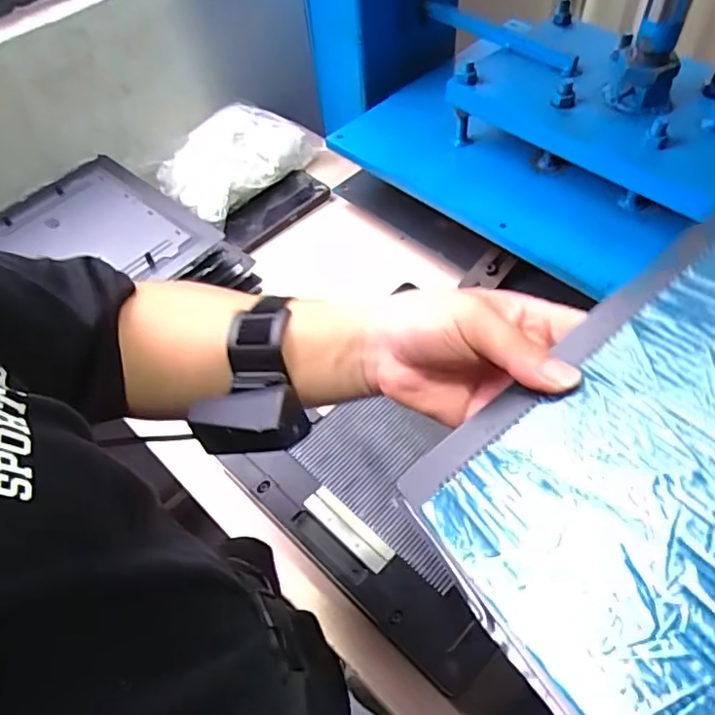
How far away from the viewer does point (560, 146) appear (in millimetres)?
636

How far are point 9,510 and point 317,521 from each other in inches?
12.72

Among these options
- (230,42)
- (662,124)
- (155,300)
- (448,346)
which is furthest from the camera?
(230,42)

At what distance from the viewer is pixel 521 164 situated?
68.7 centimetres

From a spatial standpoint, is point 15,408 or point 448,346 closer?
point 15,408

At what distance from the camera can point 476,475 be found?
279 millimetres

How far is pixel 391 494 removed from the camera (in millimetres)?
511

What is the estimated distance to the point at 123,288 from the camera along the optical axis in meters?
0.38

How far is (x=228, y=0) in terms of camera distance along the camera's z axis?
805 mm

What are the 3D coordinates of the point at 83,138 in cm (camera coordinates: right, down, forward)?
(-33.2, -26.5, 73.4)

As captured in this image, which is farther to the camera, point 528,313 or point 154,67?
point 154,67

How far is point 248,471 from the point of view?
52.7 centimetres

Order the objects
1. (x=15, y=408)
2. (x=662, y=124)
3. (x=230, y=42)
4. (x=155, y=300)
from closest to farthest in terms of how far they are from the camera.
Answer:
(x=15, y=408) → (x=155, y=300) → (x=662, y=124) → (x=230, y=42)

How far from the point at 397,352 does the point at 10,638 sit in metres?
0.21

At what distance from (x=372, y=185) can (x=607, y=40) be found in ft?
1.01

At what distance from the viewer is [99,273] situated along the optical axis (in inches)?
14.55

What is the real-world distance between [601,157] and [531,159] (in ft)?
0.29

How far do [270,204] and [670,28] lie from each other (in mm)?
508

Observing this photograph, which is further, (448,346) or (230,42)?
(230,42)

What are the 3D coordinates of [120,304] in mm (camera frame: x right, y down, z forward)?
(-144, -32, 365)

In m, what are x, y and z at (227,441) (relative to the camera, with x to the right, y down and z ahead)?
(-0.073, 0.048, 0.336)

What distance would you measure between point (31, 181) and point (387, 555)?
1.975ft

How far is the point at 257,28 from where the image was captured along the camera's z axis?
0.85 metres
